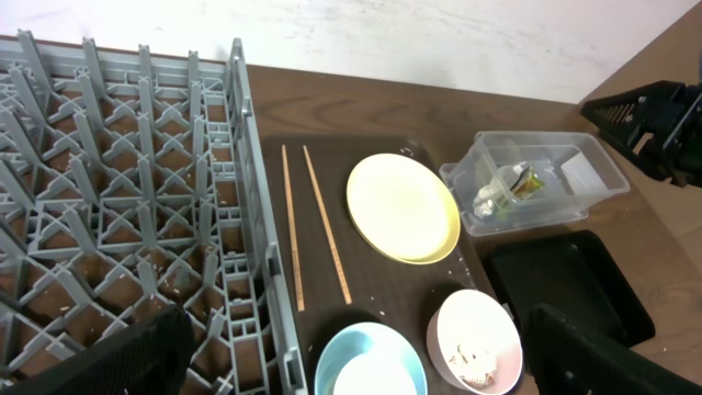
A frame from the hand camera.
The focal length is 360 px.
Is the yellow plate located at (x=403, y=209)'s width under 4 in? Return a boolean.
False
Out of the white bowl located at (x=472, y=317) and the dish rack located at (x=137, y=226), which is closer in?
dish rack
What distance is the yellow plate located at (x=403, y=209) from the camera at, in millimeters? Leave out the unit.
540
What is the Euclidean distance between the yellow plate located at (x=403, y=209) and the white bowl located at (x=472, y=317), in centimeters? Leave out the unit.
18
